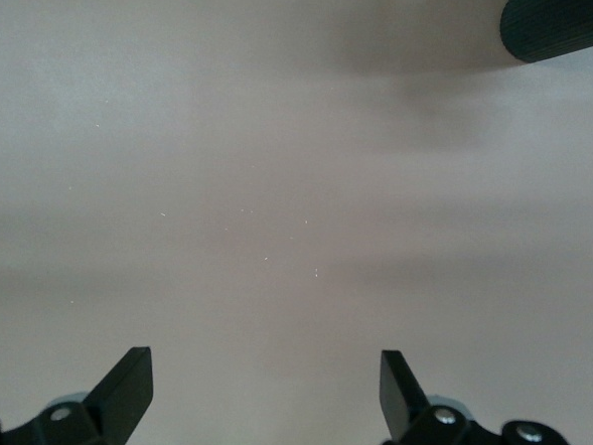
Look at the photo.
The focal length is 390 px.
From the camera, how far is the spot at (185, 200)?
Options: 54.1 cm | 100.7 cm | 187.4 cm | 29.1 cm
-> 54.1 cm
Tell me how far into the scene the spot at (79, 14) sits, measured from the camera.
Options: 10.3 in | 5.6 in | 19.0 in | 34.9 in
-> 19.0 in
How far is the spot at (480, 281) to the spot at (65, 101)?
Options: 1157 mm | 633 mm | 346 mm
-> 633 mm
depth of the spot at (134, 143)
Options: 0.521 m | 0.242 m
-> 0.521 m
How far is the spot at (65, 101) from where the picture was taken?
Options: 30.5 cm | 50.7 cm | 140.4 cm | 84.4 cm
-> 50.7 cm
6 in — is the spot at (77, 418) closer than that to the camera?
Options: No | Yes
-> Yes
